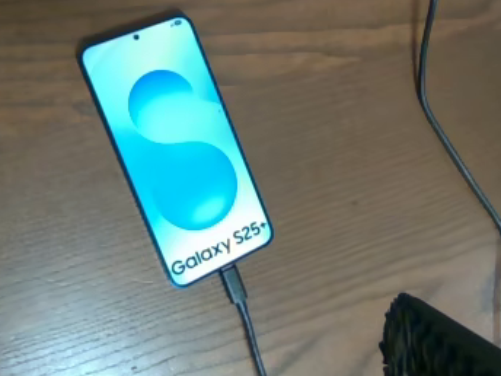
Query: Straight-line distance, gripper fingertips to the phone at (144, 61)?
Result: 21 cm
